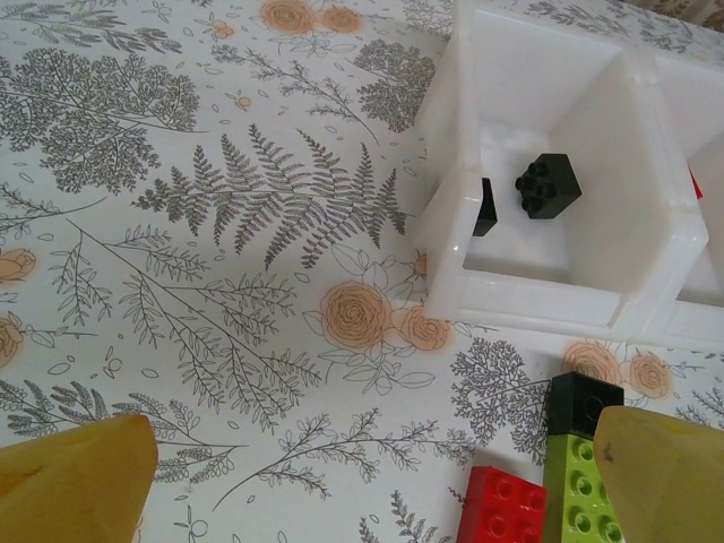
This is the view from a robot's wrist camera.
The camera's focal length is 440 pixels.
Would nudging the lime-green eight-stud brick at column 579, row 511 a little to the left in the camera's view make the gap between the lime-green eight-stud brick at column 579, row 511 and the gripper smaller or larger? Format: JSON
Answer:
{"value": "smaller"}
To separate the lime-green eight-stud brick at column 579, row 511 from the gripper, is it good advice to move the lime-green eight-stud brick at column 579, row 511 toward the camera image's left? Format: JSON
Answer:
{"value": "no"}
